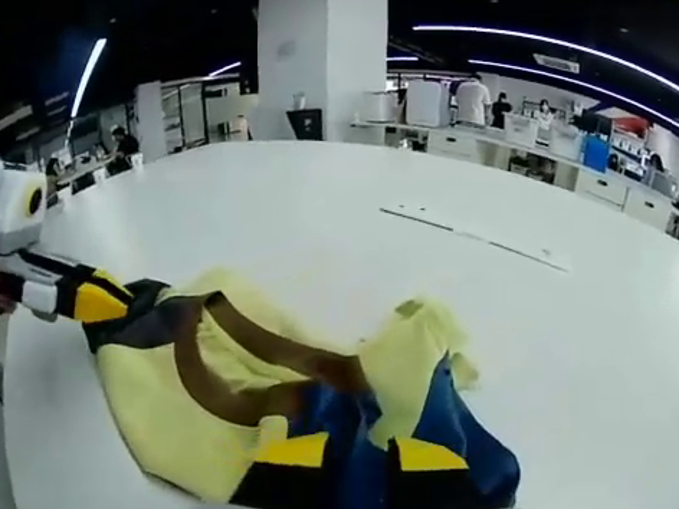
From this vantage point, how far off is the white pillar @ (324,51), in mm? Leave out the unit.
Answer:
2359
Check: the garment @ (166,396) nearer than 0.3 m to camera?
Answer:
yes
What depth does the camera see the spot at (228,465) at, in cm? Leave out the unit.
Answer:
11.9
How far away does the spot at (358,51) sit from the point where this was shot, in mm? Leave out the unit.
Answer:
2603
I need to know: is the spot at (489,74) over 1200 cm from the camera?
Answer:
no
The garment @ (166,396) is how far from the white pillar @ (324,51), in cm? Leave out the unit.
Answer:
297.7
